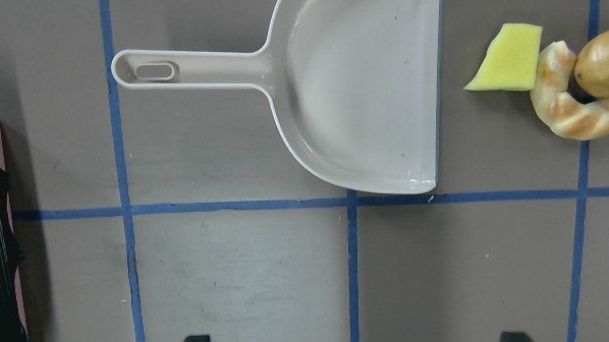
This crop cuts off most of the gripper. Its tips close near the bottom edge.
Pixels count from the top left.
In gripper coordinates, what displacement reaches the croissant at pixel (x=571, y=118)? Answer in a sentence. The gripper should go 9 inches right, 3 inches up and 13 inches forward.
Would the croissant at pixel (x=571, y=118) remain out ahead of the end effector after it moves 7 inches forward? yes
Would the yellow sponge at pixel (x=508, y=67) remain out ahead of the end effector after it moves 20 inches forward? no
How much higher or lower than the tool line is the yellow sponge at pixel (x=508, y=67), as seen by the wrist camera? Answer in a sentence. In tool coordinates, the vertical delta from the gripper's pointing axis to the yellow sponge at pixel (x=508, y=67) is 5 inches up.
